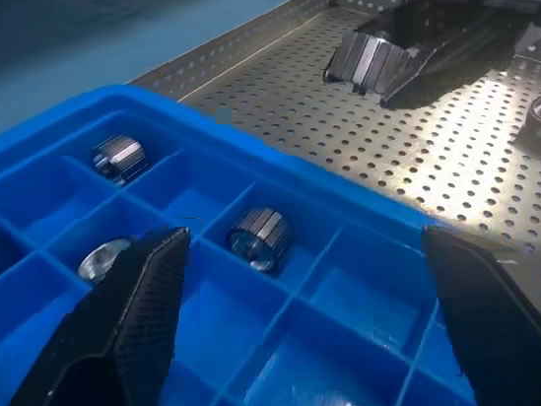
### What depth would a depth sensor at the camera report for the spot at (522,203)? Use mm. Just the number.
277

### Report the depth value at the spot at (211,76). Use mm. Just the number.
372

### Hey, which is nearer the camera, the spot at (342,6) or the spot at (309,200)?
spot at (309,200)

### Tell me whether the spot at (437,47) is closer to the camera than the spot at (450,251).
no

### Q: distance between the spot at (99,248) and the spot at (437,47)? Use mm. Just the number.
187

